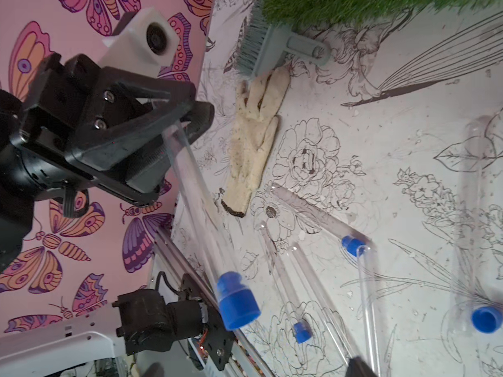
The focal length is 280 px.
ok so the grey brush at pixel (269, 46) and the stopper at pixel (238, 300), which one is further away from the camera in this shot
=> grey brush
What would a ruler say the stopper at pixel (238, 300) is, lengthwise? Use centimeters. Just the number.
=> 2.3
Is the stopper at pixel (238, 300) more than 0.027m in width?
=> no
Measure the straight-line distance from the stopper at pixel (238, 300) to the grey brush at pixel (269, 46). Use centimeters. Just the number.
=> 39.1
